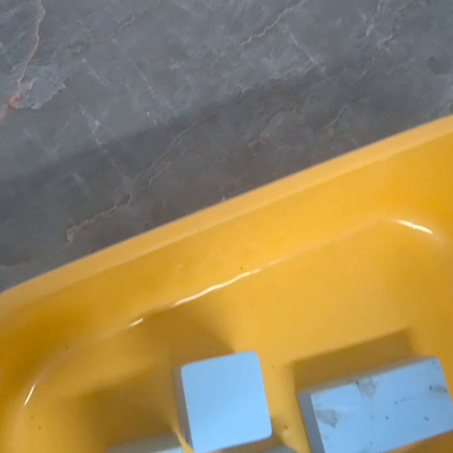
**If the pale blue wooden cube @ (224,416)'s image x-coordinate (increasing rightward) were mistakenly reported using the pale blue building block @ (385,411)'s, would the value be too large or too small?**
too large

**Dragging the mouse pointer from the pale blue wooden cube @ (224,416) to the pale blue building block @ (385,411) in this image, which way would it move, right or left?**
right

